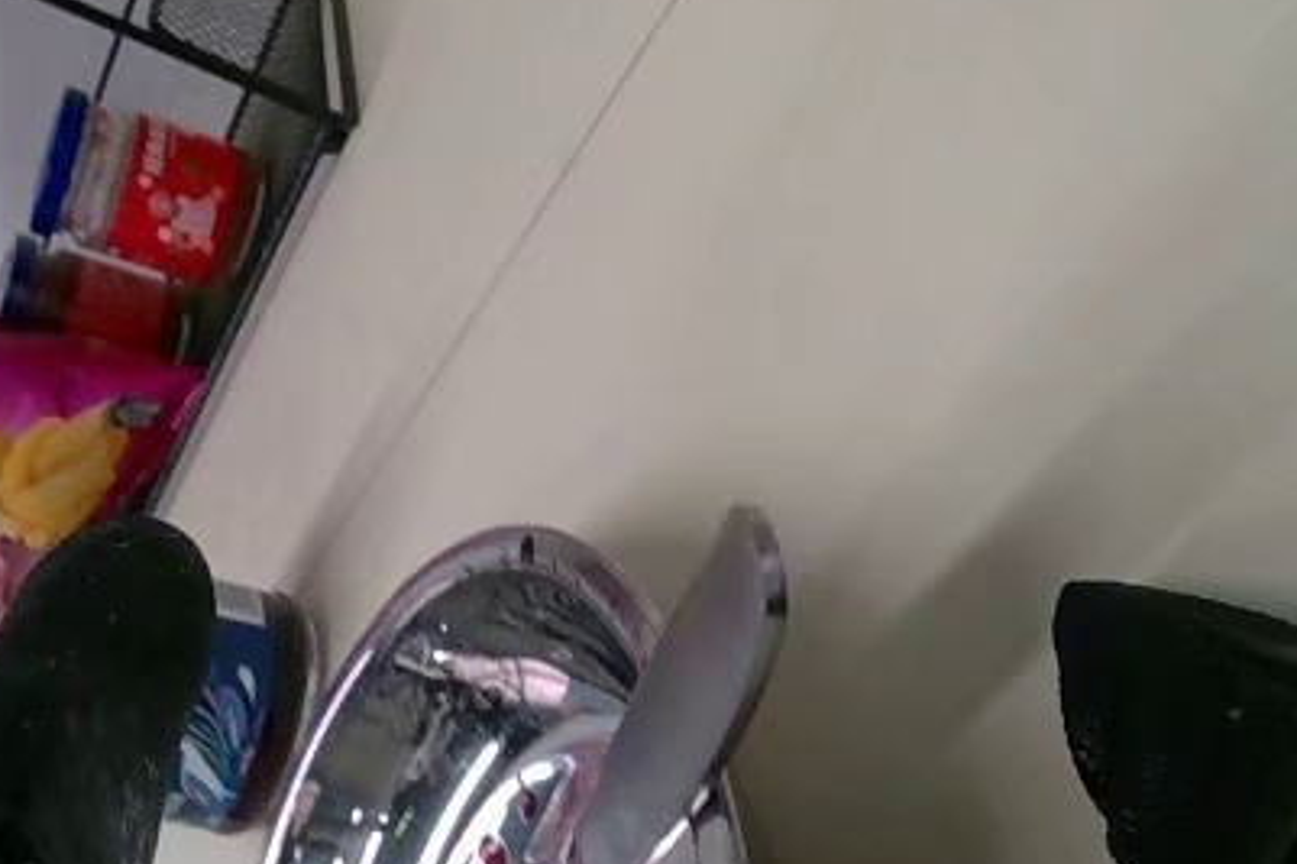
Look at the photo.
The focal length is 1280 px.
Which of the two, the spoon handle or the round shiny metal dish, is further from the camera?
round shiny metal dish

Measure the width of the jar near column 137, row 189 from the image. Measure in centimetres. Just the number.
7.7

What is the depth value of the jar near column 137, row 189? Measure in centimetres. Just the number.
48.6

